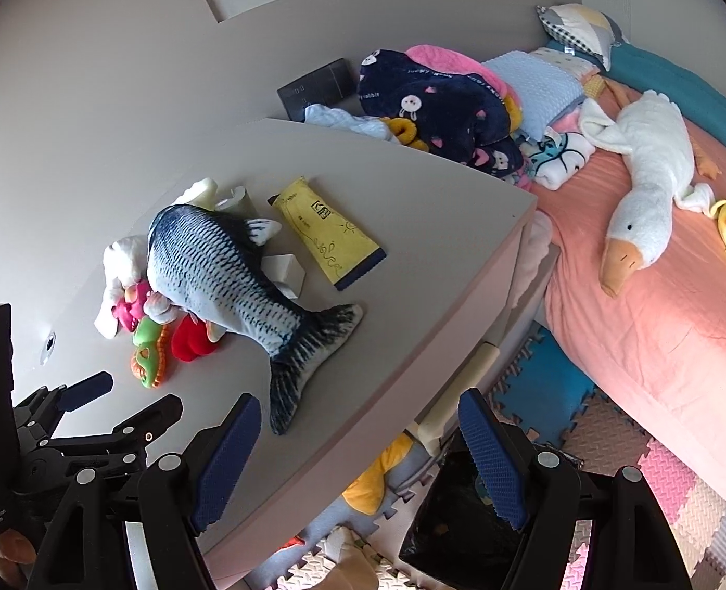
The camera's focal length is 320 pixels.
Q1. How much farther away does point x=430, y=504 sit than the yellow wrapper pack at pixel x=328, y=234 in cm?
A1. 31.7 cm

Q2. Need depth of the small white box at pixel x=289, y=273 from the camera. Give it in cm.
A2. 24.3 cm

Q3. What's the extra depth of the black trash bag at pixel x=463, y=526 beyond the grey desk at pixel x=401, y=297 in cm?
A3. 40.9 cm

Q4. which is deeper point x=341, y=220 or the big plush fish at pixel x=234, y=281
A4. point x=341, y=220

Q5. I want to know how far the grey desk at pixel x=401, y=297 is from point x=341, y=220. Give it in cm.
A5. 9.1 cm

